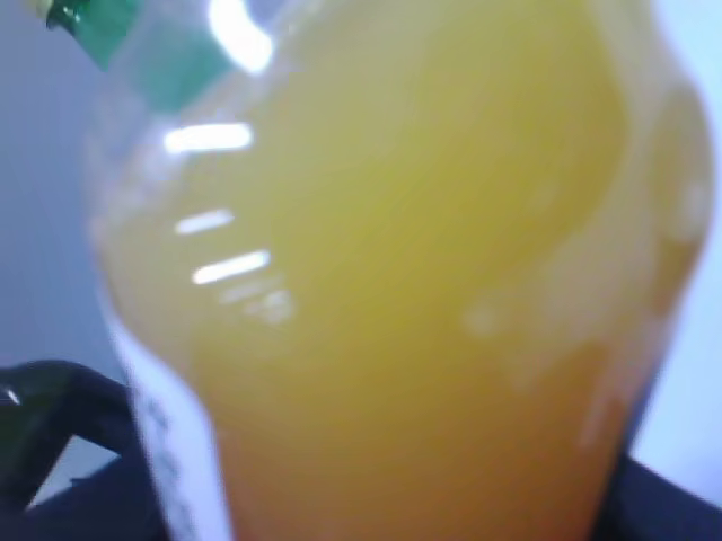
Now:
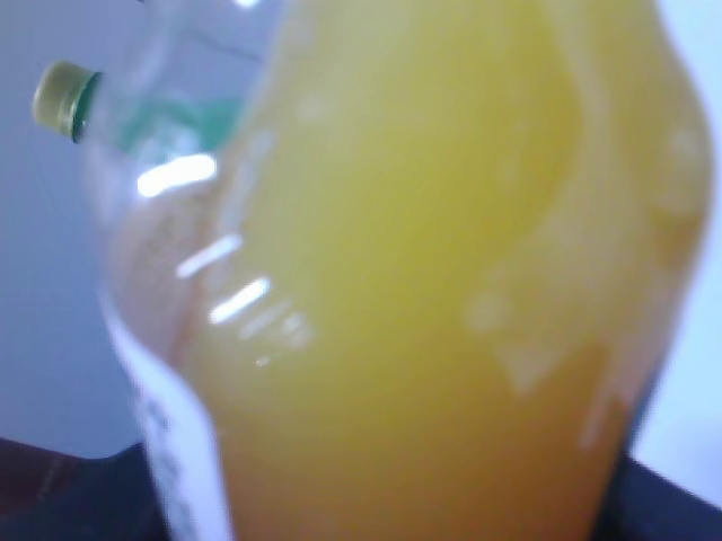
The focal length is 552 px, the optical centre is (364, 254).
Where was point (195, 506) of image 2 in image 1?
on the gripper
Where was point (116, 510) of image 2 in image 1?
on the gripper
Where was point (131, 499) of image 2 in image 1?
on the gripper
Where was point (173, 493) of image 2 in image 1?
on the gripper
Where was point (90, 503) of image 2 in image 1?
on the gripper
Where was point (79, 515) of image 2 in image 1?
on the gripper
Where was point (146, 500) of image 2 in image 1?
on the gripper
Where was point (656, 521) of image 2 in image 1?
on the gripper
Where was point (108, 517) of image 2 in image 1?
on the gripper
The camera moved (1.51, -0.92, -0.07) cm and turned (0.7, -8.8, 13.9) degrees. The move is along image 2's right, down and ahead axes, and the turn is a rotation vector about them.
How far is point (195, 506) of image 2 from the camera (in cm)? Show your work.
Same point in image 1: it moves with the camera, so can't triangulate
Estimated depth ~ 7.7 cm
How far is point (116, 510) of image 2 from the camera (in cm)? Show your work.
Same point in image 1: it moves with the camera, so can't triangulate
Estimated depth ~ 6.7 cm
